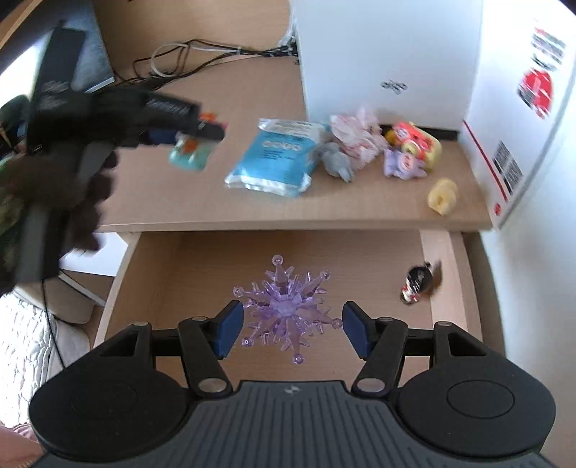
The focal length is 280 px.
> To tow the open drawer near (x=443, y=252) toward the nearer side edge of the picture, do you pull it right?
Yes
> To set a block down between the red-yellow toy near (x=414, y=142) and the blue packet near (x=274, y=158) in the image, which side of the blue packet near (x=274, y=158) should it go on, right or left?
Right
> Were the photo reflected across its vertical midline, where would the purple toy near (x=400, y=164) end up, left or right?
Left
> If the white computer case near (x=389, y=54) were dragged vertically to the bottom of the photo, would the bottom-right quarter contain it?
Yes
